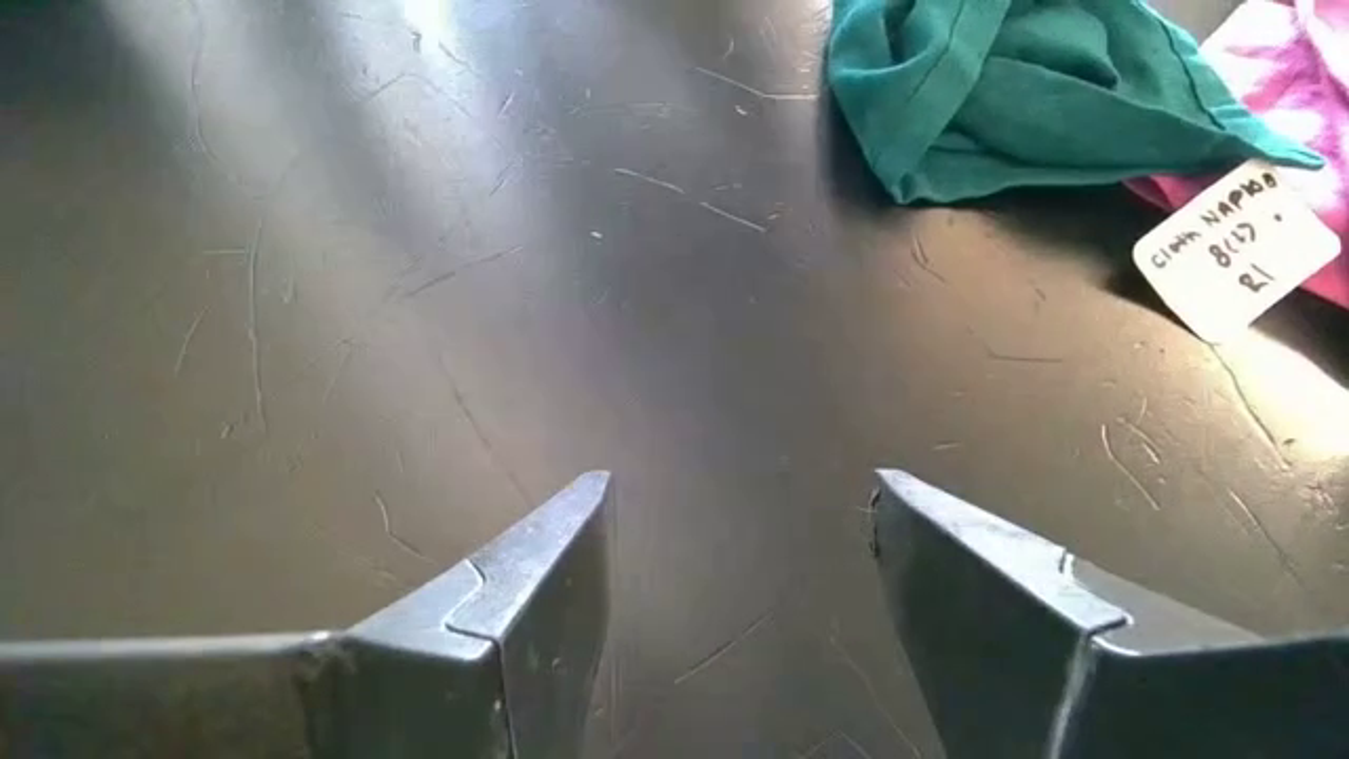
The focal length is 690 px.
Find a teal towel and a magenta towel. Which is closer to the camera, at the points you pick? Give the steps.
Teal towel: pixel (1004, 93), depth ≈ 19.3 cm
Magenta towel: pixel (1276, 51), depth ≈ 22.8 cm
Compare the depths: 19.3 < 22.8
Closer: teal towel
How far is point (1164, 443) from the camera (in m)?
0.164
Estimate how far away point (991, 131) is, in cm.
19.7
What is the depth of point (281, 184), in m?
0.200
